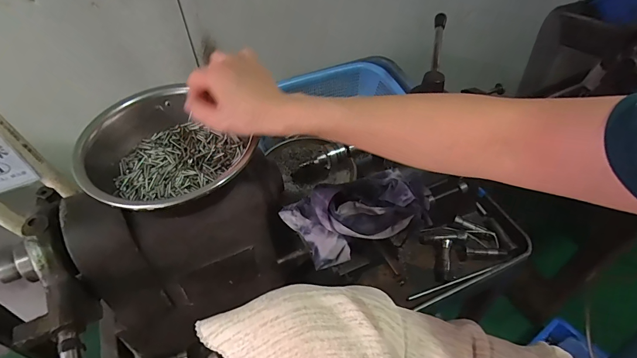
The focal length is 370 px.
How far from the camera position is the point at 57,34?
68.2 cm

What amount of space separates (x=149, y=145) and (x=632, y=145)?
44.9 cm

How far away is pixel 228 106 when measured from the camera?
1.166ft

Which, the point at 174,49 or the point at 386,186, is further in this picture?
the point at 174,49

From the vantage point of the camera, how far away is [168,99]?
1.474ft

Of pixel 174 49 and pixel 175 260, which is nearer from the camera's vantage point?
pixel 175 260

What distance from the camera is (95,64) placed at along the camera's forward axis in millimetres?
741

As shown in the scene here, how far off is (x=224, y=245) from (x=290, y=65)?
72.5 cm

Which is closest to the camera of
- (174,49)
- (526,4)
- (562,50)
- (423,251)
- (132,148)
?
(132,148)

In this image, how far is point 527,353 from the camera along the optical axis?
15.04 inches

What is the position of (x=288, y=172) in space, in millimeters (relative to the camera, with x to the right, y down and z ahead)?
(-45, -10, 561)

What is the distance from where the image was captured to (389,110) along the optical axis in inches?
13.10

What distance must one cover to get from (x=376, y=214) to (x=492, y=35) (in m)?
1.153

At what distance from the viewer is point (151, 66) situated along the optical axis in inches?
30.89

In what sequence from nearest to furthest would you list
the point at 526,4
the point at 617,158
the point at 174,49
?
1. the point at 617,158
2. the point at 174,49
3. the point at 526,4

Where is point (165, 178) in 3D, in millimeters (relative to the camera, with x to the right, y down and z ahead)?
(-167, -1, 406)

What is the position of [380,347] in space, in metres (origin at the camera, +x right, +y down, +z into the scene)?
(0.049, 0.134, 0.296)

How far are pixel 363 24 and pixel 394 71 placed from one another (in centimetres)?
30.3

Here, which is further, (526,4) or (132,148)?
(526,4)

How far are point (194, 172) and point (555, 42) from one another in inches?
43.92

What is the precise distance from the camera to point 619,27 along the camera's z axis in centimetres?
93.0

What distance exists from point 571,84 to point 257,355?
1016mm

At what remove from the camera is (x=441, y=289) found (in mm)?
615
